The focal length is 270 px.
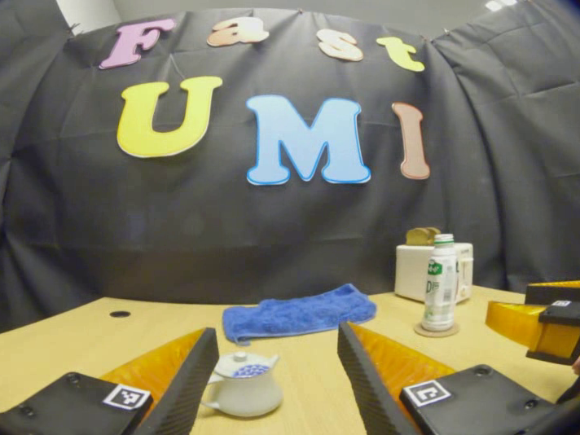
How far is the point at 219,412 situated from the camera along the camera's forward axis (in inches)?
8.72

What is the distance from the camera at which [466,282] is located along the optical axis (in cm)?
54.6

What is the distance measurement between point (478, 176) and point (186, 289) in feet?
3.775

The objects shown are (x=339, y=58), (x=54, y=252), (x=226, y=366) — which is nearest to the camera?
(x=226, y=366)

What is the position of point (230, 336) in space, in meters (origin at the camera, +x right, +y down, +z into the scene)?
(-0.112, 0.262, 0.456)

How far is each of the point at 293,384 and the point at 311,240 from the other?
488 mm

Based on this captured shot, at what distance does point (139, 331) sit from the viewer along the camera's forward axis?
0.450 m

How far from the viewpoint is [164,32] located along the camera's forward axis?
73.6 cm

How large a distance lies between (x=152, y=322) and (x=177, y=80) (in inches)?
33.35

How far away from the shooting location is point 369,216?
0.770 metres

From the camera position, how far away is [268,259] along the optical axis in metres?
0.722

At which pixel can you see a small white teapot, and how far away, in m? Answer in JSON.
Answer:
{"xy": [247, 398], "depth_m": 0.216}

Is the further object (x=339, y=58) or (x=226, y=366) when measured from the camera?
(x=339, y=58)

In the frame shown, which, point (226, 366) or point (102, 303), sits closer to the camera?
point (226, 366)

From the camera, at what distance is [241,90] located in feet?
2.465

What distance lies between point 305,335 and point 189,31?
126.8 centimetres

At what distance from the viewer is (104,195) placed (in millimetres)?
638

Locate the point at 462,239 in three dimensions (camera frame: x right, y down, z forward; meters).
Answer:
(0.641, 0.090, 0.822)

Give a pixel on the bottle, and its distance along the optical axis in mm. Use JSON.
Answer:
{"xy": [440, 283], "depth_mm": 414}
